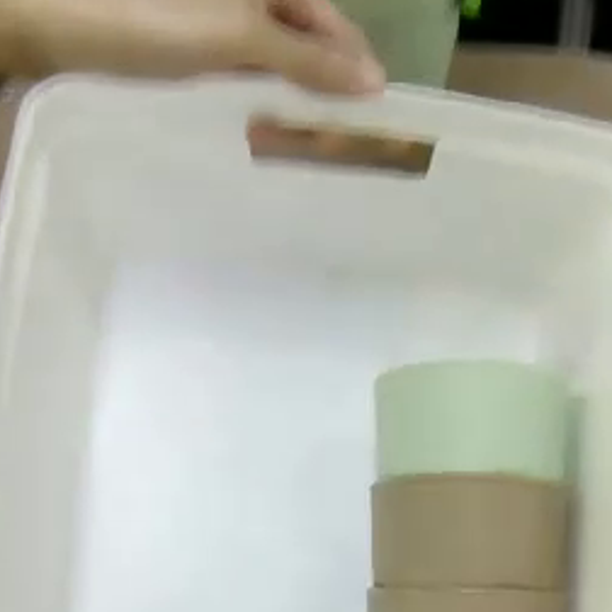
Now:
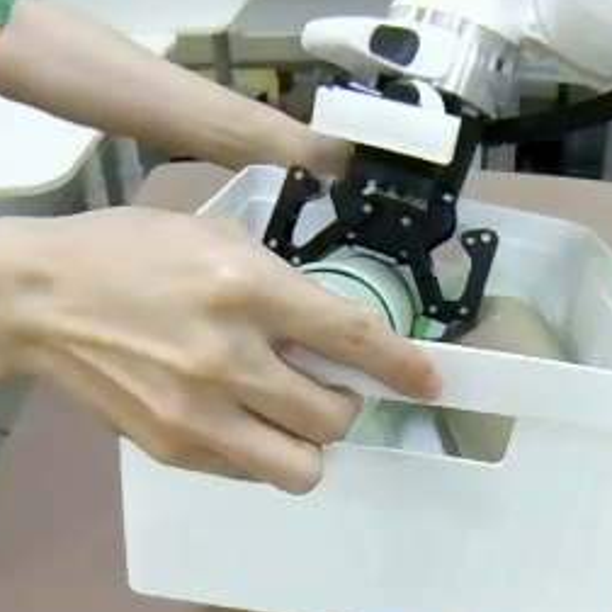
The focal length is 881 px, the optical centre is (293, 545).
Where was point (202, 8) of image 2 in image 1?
out of view
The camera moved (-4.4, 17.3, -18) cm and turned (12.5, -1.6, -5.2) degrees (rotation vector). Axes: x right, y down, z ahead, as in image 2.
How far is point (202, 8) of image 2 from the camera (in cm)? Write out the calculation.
In image 1: out of view, so can't triangulate
Depth ≈ 184.1 cm
